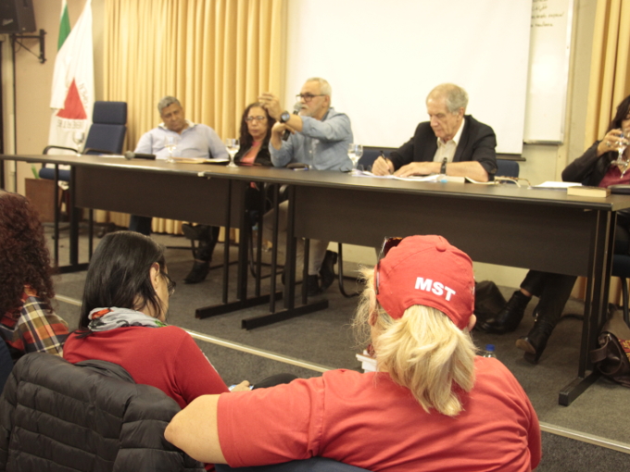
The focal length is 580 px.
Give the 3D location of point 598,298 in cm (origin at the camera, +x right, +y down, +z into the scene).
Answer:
(97, 21, 199)

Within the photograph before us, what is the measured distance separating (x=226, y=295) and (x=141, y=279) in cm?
185

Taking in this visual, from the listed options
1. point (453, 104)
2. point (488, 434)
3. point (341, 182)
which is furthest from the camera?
point (453, 104)

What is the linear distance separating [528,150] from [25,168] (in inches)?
216

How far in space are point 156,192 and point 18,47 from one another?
437 centimetres

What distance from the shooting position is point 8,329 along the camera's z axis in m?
1.22

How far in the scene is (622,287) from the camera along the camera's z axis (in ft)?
9.13

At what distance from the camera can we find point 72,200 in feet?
12.2

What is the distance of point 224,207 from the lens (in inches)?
117

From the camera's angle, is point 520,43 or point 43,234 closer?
point 43,234

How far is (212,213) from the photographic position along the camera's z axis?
3.02 metres

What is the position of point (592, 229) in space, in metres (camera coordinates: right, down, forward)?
(0.94, -0.02, 1.95)

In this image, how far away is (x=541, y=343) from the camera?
2.26 m

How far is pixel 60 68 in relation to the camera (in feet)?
18.8

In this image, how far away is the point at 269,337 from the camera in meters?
2.55

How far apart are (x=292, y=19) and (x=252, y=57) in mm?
425

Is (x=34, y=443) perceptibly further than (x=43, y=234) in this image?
No

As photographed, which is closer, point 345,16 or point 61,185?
point 345,16

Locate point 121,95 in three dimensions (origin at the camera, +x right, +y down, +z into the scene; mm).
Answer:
(-1793, -1304, 5465)

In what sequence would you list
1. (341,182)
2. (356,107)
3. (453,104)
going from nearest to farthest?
(341,182), (453,104), (356,107)

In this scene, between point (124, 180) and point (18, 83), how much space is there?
4.04 metres

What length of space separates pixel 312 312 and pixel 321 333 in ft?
1.16

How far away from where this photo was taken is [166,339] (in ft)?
3.32
